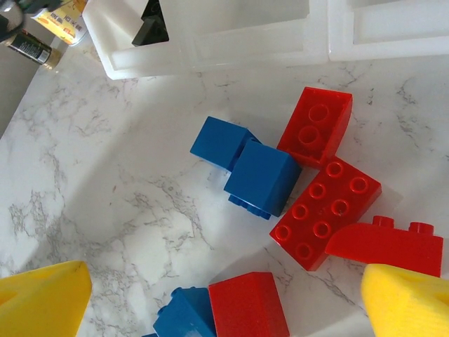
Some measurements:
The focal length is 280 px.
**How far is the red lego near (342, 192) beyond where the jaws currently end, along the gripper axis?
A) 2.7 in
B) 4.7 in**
A

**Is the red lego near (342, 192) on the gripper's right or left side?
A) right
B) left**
A

